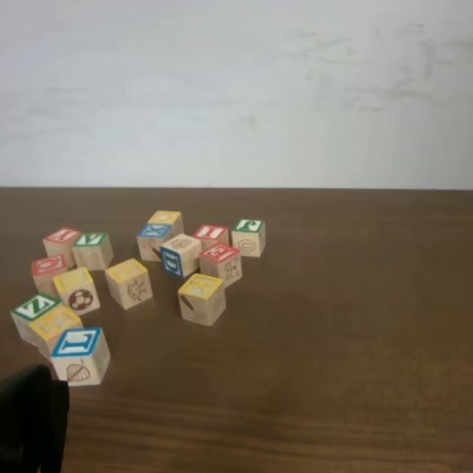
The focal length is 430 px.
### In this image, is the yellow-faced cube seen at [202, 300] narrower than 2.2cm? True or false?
False.

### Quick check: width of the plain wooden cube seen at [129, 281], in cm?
~3.5cm.

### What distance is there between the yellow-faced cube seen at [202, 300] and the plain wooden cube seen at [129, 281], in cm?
~7.7cm.

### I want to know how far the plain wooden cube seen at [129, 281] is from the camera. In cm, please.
~38.6cm.

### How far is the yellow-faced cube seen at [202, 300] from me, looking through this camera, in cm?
~35.8cm.

